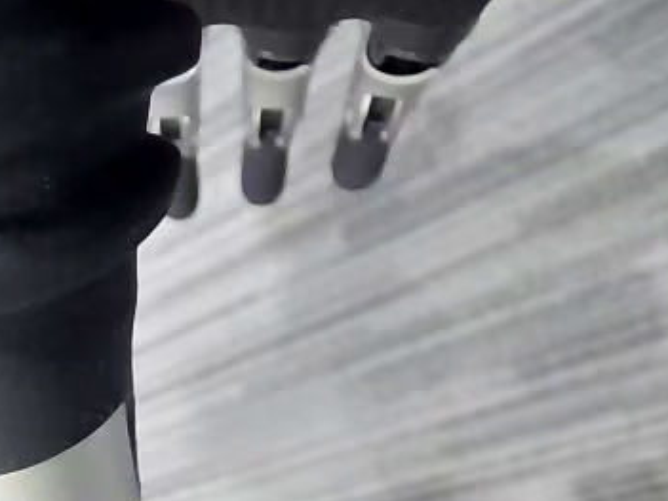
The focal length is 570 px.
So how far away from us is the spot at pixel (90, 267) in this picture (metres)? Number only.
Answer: 0.072
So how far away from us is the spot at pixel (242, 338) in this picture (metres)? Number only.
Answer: 0.633
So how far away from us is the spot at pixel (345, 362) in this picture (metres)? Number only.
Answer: 0.605
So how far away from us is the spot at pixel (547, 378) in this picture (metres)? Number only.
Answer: 0.566
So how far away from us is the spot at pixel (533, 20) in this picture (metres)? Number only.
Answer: 0.559
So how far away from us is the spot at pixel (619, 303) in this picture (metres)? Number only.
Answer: 0.553
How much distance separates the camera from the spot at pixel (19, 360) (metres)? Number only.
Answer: 0.079
